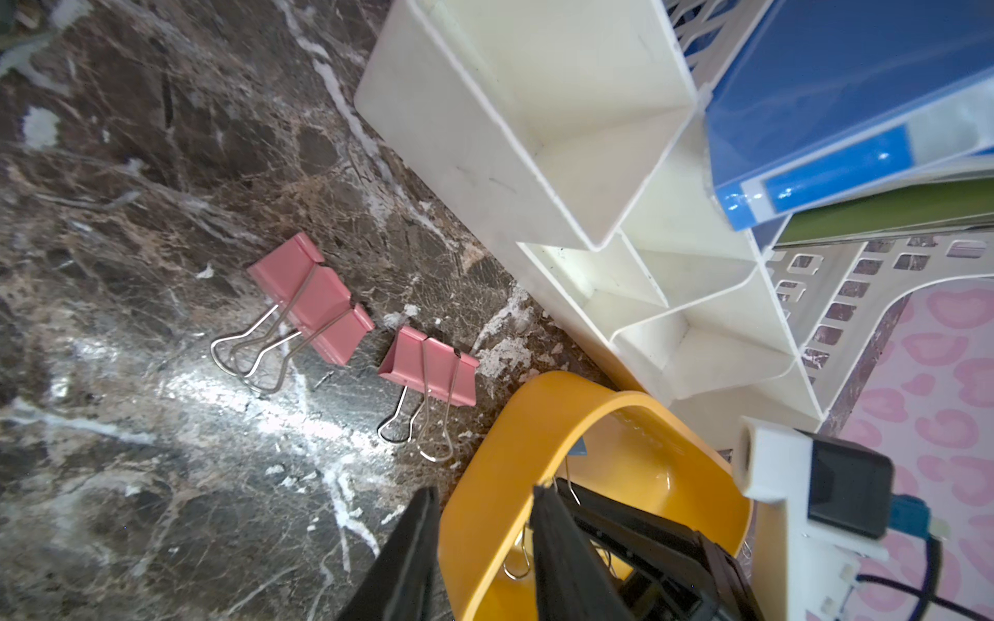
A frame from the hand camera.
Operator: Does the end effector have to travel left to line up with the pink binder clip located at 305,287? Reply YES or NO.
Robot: YES
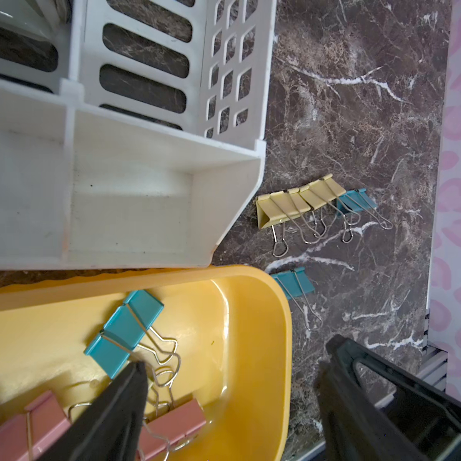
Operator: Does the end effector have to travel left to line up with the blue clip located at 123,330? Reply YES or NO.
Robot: YES
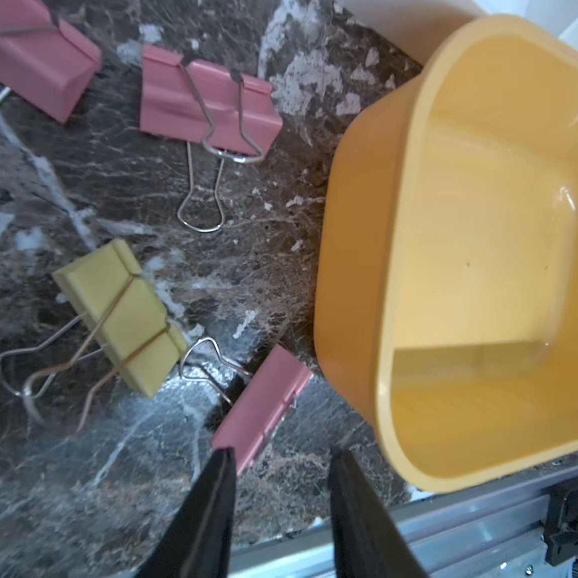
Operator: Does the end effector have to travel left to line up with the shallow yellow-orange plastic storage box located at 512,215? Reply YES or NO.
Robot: NO
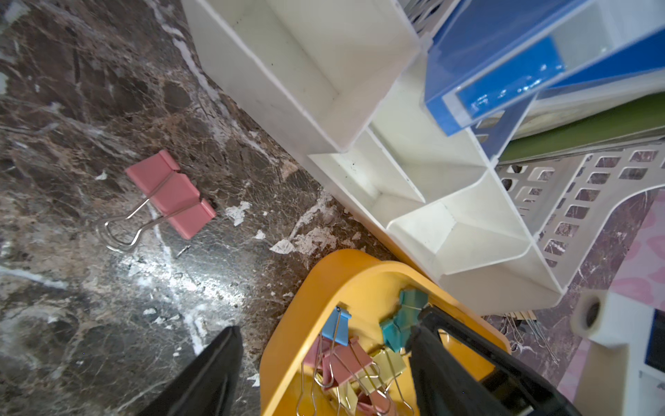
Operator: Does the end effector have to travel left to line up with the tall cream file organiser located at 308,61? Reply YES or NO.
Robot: YES
